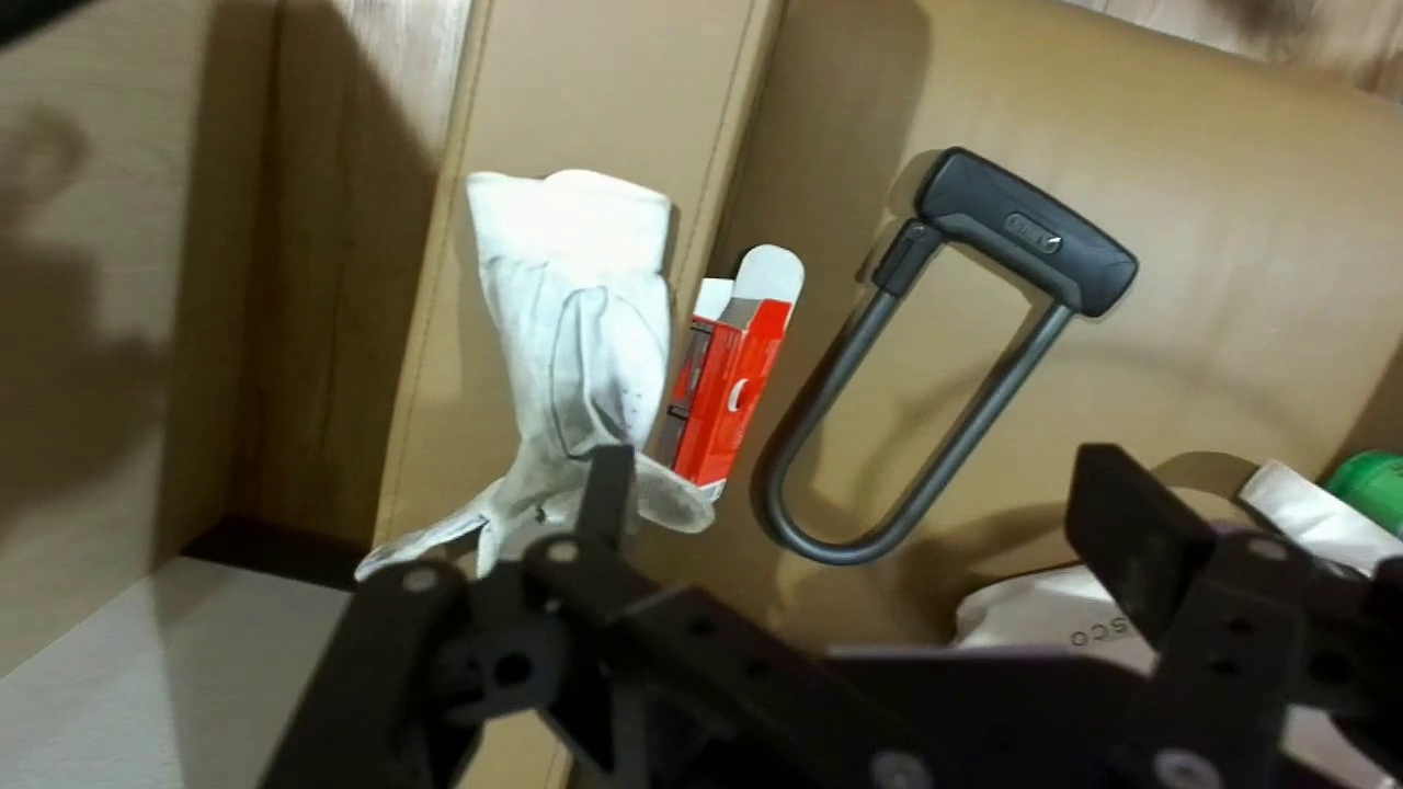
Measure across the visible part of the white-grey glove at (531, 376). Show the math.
Physical size ≈ 12.3 cm
Edges: (526, 178), (536, 525)
Size in the image = √((536 − 526)² + (525 − 178)²) = 347 px
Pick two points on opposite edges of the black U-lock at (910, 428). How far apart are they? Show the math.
Physical size ≈ 27.8 cm
Edges: (832, 563), (1048, 195)
Size in the image = √((1048 − 832)² + (563 − 195)²) = 427 px
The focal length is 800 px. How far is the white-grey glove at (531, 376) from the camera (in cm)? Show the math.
Distance = focal length × physical size ÷ size in the image = 800 × 12.3 ÷ 347 = 28.4 cm
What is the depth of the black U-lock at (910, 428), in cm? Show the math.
Distance = focal length × physical size ÷ size in the image = 800 × 27.8 ÷ 427 = 52.1 cm
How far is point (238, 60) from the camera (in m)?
0.854
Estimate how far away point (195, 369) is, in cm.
91.9
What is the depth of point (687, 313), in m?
0.314
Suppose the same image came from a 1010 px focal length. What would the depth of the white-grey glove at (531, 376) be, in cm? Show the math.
Distance = focal length × physical size ÷ size in the image = 1010 × 12.3 ÷ 347 = 35.8 cm
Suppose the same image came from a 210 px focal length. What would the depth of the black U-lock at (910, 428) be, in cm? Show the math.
Distance = focal length × physical size ÷ size in the image = 210 × 27.8 ÷ 427 = 13.7 cm
